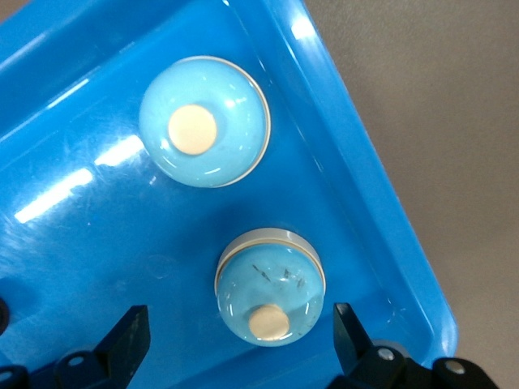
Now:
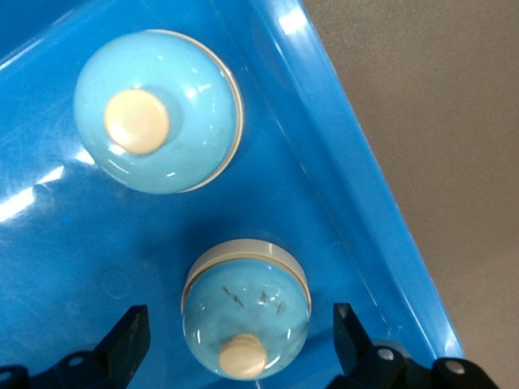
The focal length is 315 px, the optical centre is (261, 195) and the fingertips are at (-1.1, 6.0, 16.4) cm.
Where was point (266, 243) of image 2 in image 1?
[285, 231]
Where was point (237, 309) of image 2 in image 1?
[265, 283]
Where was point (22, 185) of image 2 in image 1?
[87, 180]
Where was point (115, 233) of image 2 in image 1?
[160, 221]
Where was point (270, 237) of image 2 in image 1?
[289, 226]
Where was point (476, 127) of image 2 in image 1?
[468, 133]
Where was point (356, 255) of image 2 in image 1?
[364, 242]
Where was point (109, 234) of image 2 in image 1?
[156, 222]
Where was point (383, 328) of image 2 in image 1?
[389, 309]
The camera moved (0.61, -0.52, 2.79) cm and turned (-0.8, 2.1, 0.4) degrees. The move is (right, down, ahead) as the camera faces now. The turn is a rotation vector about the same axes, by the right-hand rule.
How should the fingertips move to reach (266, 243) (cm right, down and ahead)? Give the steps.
In image 1: (285, 231)
Lens distortion: small
With the camera's turn undone = (285, 231) rotated by (0.8, -2.1, -0.4) degrees = (274, 226)
Disparity in y = 226 - 243 = -17 px
Pixels from centre = 226 - 195 = 31 px
Depth = (focal length · move down - pixels from centre · move ahead) / disparity = (315 · (-0.52) - 31 · 2.79) / (-17) = (-163.8 - 86.49) / (-17) = -250.29 / (-17) = 14.7 cm
Right of the camera = (x - centre x) · depth / focal length = (266 - 261) · 14.7 / 315 = 0.2 cm
Down from the camera = (y - centre y) · depth / focal length = (243 - 195) · 14.7 / 315 = 2.2 cm
From the fingertips = (right, down, depth) - fingertips = (0.2, 2.2, 14.7) - (-1.1, 6.0, 16.4) = (1.3, -3.8, -1.7) cm
Would closing now pinch that exact spot? no
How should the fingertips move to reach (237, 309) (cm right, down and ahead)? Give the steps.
In image 1: (265, 283)
Lens distortion: small
With the camera's turn undone = (265, 283) rotated by (0.8, -2.1, -0.4) degrees = (254, 278)
Disparity in y = 278 - 309 = -31 px
Pixels from centre = 278 - 195 = 83 px
Depth = (focal length · move down - pixels from centre · move ahead) / disparity = (315 · (-0.52) - 83 · 2.79) / (-31) = (-163.8 - 231.57) / (-31) = -395.37 / (-31) = 12.8 cm
Right of the camera = (x - centre x) · depth / focal length = (237 - 261) · 12.8 / 315 = -1.0 cm
Down from the camera = (y - centre y) · depth / focal length = (309 - 195) · 12.8 / 315 = 4.6 cm
From the fingertips = (right, down, depth) - fingertips = (-1.0, 4.6, 12.8) - (-1.1, 6.0, 16.4) = (0.1, -1.4, -3.6) cm
Would closing now pinch that exact spot? maybe
